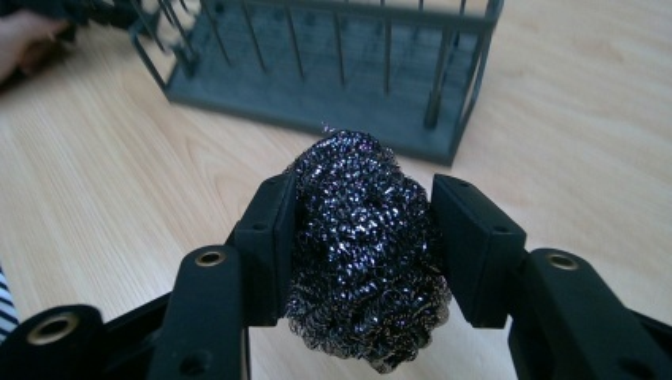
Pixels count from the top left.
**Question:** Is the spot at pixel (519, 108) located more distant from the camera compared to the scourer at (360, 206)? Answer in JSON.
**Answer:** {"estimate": true}

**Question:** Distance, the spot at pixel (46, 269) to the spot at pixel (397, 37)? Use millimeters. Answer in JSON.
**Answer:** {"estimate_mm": 276}

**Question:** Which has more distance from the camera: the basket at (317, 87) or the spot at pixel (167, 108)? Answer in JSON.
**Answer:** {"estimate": "spot at pixel (167, 108)"}

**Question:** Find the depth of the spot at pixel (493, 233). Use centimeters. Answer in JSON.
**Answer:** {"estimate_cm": 7.4}

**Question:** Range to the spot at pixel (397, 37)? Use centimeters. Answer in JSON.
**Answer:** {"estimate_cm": 24.4}

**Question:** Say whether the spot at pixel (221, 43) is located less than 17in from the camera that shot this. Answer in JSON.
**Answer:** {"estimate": true}

